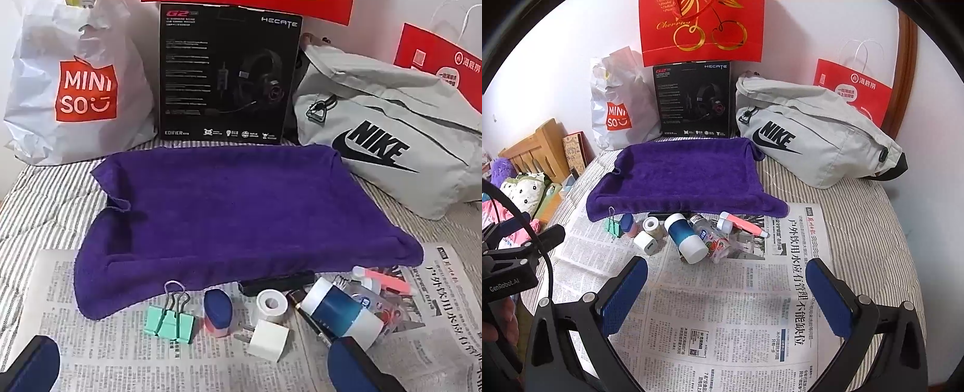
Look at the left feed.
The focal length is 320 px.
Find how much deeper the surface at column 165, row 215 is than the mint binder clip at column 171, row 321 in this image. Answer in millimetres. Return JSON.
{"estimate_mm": 122}
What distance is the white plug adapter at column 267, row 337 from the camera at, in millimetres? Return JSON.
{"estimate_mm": 248}
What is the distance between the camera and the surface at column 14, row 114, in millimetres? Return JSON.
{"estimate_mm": 392}
